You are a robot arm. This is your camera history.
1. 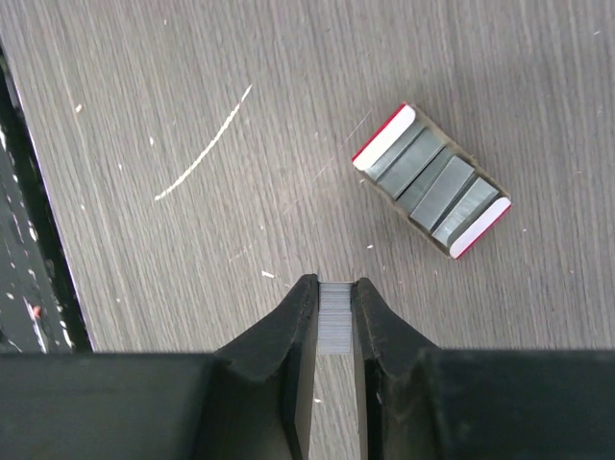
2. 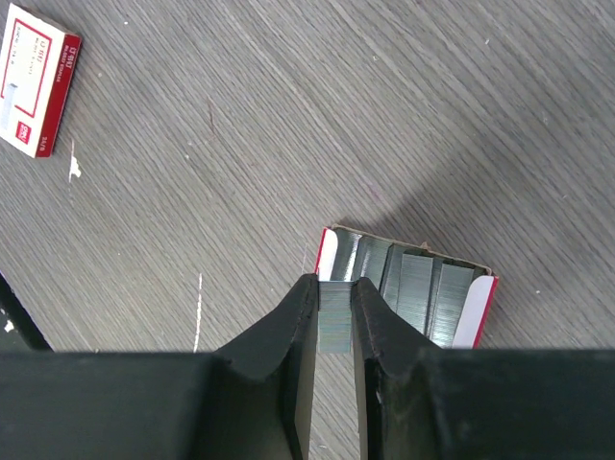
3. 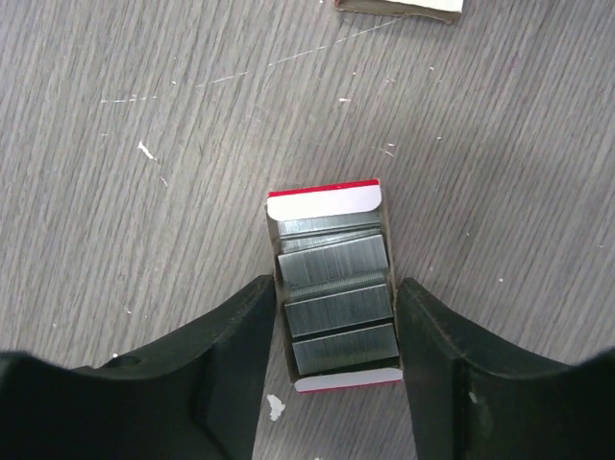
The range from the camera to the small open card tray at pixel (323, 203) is 13.2 centimeters.
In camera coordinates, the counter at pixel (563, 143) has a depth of 13.8 centimeters.
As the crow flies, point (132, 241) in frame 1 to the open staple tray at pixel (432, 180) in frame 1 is 16.6 centimeters.
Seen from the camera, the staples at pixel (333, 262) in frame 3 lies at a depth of 13.4 centimeters.
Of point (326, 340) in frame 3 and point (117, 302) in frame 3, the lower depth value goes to point (326, 340) in frame 3.
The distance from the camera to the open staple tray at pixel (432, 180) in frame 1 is 20.2 centimeters.
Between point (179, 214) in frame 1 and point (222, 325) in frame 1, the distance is 6.6 centimeters.
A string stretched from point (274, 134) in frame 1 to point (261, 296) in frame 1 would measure 8.7 centimeters.
